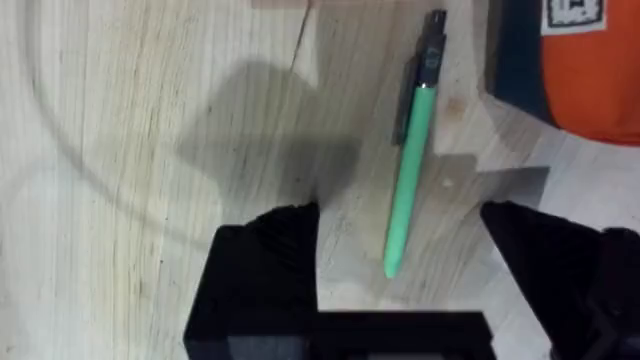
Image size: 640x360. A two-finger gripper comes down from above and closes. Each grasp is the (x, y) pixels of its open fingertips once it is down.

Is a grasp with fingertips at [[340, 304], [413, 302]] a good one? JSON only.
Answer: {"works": false, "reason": "misses"}

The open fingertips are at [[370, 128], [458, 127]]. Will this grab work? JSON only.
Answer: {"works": true}

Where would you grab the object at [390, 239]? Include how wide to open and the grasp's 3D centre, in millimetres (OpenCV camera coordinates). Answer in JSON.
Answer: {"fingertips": [[379, 162], [434, 175]], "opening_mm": 32, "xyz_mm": [49, -8, 196]}

